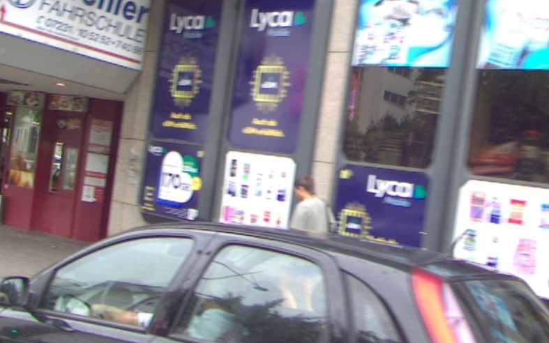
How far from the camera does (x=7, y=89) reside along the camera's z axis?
51.3 ft

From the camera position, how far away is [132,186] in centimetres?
1247

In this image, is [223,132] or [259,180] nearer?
[259,180]

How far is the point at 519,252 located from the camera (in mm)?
7572

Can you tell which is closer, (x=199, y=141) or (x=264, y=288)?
(x=264, y=288)

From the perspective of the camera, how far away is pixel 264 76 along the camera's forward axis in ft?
34.2

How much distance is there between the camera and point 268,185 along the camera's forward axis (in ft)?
33.4

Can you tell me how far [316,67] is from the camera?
9.78 meters

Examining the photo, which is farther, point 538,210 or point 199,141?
point 199,141

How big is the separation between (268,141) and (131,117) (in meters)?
3.45

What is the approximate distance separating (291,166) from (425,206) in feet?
7.48

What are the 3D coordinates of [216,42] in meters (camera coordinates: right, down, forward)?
(-0.87, -1.93, 11.16)

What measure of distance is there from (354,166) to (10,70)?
6053 millimetres

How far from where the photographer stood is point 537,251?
743 cm

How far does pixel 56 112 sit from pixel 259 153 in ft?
22.3

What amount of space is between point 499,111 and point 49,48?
686 cm

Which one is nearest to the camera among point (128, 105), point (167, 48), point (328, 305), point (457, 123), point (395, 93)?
point (328, 305)

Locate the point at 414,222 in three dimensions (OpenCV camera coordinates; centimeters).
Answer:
(176, 62, 847)

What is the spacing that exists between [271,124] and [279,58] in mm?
927

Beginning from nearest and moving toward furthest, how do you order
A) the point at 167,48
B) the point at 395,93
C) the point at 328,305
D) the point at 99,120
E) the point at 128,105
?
the point at 328,305
the point at 395,93
the point at 167,48
the point at 128,105
the point at 99,120

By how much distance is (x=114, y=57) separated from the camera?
12.1m

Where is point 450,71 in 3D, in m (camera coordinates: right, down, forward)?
(2.15, -1.18, 8.29)

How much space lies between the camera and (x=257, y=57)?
10.5 metres
